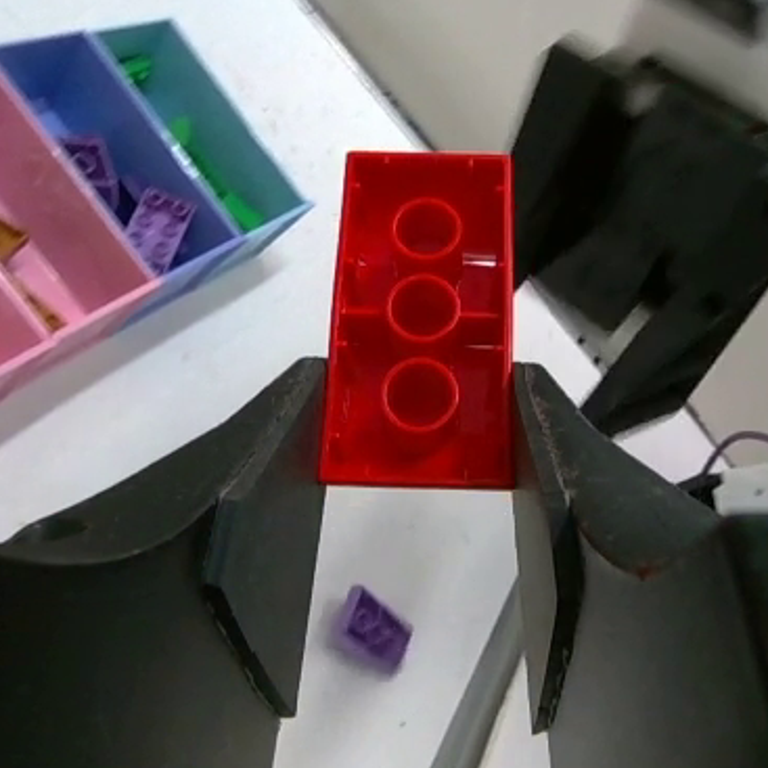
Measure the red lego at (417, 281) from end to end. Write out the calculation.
Physical span ≈ 6.2 cm
Opposite edges: (417, 153), (417, 486)
Span in the image = 486 - 153 = 333 px
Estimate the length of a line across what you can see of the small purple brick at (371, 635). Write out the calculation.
Physical span ≈ 3.3 cm
Opposite edges: (360, 658), (385, 608)
Span in the image = √((385 - 360)² + (658 - 608)²) = 56 px
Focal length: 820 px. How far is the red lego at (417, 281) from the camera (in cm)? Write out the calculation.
Depth = focal length × physical span / span in the image = 820 × 6.2 / 333 = 15.3 cm
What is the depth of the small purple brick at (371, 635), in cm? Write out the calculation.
Depth = focal length × physical span / span in the image = 820 × 3.3 / 56 = 48.3 cm
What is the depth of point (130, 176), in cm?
54.0
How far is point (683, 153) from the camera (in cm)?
25.0
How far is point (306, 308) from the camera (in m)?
0.635
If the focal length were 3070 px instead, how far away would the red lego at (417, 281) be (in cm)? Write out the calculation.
Depth = focal length × physical span / span in the image = 3070 × 6.2 / 333 = 57.2 cm
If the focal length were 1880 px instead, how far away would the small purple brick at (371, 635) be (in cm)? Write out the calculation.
Depth = focal length × physical span / span in the image = 1880 × 3.3 / 56 = 110.8 cm
